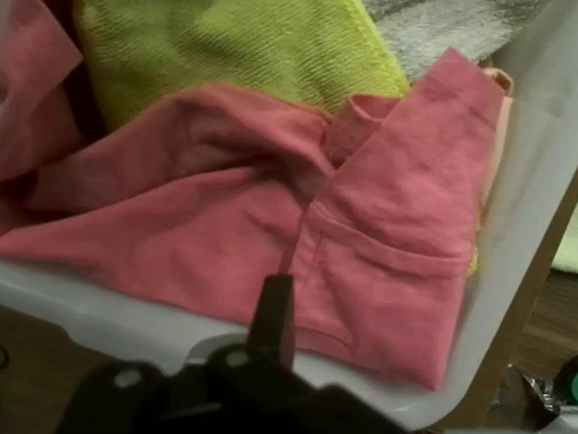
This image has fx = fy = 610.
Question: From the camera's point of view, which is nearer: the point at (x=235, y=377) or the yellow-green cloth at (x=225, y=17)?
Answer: the point at (x=235, y=377)

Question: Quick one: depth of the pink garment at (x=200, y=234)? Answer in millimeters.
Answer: 275 mm

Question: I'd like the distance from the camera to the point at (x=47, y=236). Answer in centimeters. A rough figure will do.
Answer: 28 cm

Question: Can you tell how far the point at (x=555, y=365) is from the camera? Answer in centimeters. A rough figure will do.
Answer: 63 cm

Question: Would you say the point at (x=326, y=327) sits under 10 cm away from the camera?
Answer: no

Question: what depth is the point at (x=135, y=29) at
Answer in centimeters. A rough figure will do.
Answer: 25 cm

